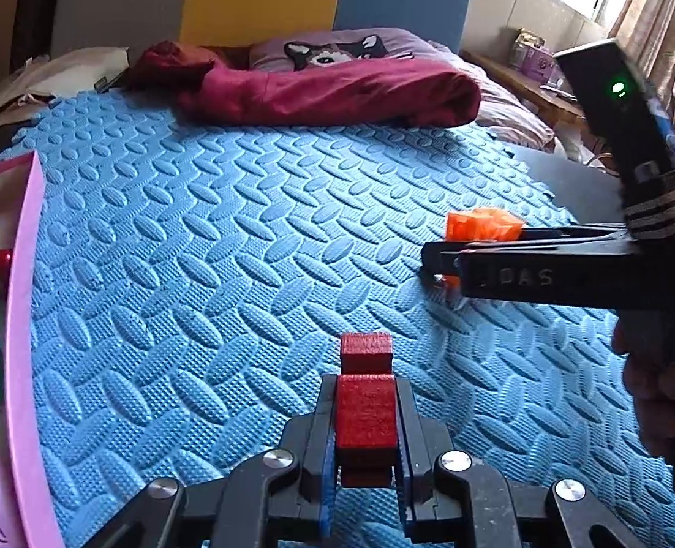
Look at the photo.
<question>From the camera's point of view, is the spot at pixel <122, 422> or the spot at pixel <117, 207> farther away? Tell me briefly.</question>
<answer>The spot at pixel <117, 207> is the farther one.</answer>
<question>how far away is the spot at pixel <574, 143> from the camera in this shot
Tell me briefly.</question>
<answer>It's roughly 38.0 in from the lens.</answer>
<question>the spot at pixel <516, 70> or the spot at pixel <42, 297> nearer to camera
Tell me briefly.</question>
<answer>The spot at pixel <42, 297>, by the look of it.</answer>
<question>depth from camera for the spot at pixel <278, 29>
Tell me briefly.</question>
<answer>That's 30.4 in.</answer>
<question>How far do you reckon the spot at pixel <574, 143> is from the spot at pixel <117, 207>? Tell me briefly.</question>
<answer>Straight line: 48.0 in.</answer>
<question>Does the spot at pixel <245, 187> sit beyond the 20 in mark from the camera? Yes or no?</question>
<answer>No</answer>
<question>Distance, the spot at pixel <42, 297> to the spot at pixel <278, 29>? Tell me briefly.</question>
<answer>That's roughly 34.3 in.</answer>
